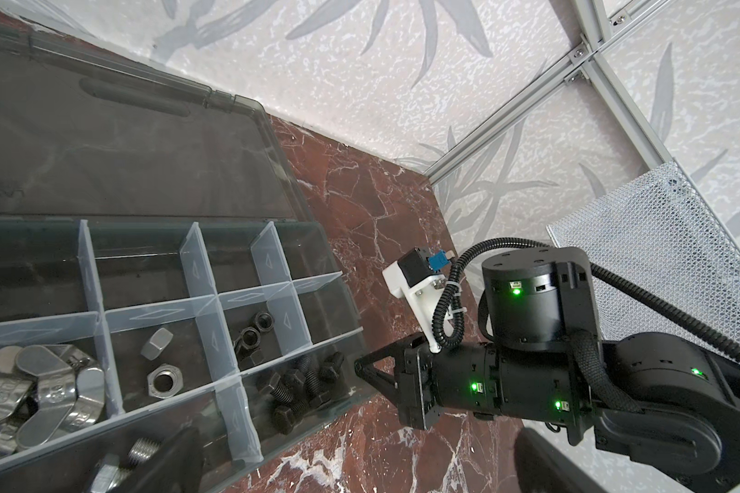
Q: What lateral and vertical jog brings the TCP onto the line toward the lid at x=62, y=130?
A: Left by 0.262 m; up by 0.070 m.
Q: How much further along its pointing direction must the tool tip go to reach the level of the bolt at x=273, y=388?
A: 0.153 m.
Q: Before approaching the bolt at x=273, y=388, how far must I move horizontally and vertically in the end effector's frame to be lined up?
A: Left by 0.081 m; down by 0.134 m.
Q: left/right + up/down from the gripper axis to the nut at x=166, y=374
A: Left by 0.155 m; down by 0.093 m.
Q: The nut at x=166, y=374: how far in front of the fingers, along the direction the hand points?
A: 0.128 m.
